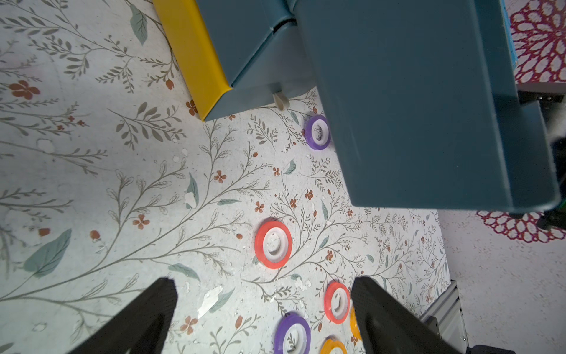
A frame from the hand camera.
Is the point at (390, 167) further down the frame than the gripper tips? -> No
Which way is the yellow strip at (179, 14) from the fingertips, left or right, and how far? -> 7.8 cm left
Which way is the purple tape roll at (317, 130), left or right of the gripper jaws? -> Right
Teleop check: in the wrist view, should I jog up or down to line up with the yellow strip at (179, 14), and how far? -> 12.8 cm up
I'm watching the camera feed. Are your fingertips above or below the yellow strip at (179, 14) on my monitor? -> Below
